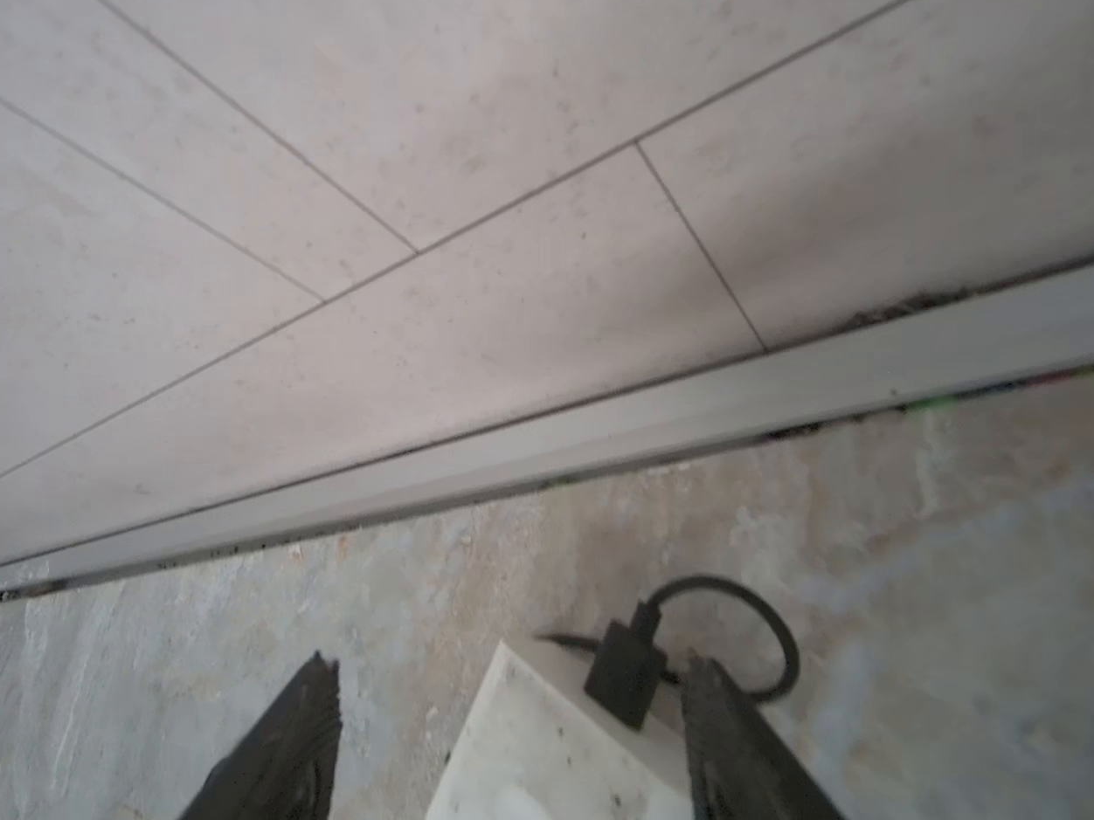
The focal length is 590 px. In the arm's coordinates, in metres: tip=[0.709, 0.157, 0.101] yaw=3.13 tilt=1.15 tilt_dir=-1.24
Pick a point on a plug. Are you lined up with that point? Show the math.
Plug: pixel (626, 674)
Spot straight below the gripper: (646, 709)
Error right in the image: about -0.003 m
Error up in the image: about 0.007 m
Image right, in the arm's axes = (cos(yaw), sin(yaw)) = (cos(3.13), sin(3.13)) = (-1.000, 0.012)
Image up, in the arm's axes = (-sin(yaw), cos(yaw)) = (-0.012, -1.000)
Move = error right * image right + error up * image up = -0.003 * (-1.000, 0.012) + 0.007 * (-0.012, -1.000) = (0.003, -0.007) m
Target = tip + move = (0.709, 0.157) + (0.003, -0.007) = (0.712, 0.150) m
Length of the move = sqrt(0.003^2 + (-0.007)^2) = 0.008 m
Lined up (within 0.02 m)? 0.008 < 0.02, so yes
